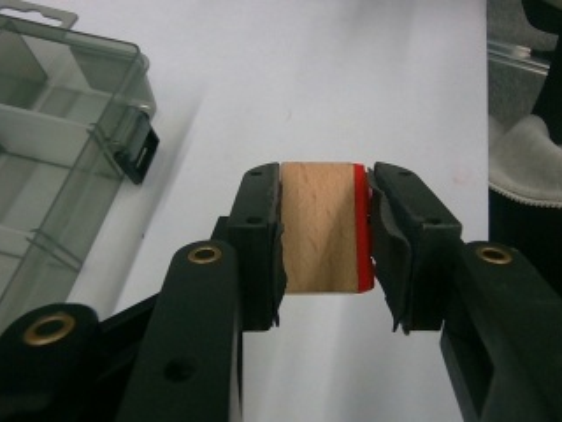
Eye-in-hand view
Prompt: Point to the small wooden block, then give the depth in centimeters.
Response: (318,227), 9.3 cm

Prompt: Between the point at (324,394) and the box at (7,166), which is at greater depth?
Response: the box at (7,166)

